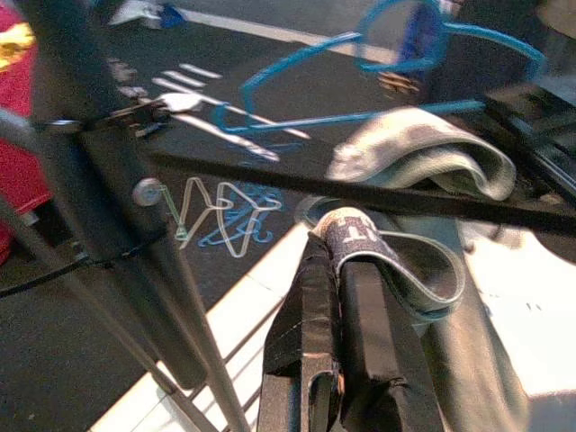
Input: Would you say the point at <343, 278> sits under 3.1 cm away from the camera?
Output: No.
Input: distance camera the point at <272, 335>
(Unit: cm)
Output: 7.2
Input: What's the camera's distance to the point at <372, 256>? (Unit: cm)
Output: 8.3
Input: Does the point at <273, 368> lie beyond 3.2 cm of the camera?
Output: Yes.
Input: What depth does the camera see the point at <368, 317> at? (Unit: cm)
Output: 6.7
